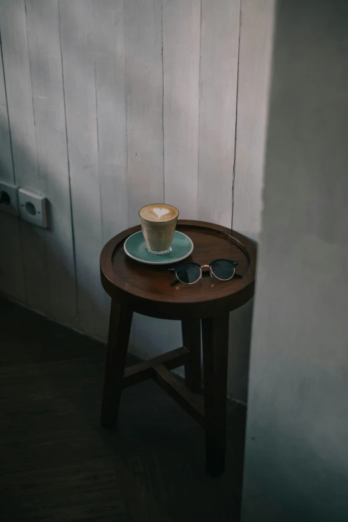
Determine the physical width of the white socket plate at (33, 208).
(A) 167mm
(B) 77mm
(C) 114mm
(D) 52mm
(B) 77mm
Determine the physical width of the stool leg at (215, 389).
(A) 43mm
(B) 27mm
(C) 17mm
(A) 43mm
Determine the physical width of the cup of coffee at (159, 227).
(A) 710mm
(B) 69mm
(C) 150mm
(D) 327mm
(B) 69mm
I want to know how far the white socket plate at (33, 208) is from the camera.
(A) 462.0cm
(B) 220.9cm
(B) 220.9cm
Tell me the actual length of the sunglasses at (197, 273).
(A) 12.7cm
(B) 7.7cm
(A) 12.7cm
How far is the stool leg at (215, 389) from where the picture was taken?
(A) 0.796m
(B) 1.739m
(B) 1.739m
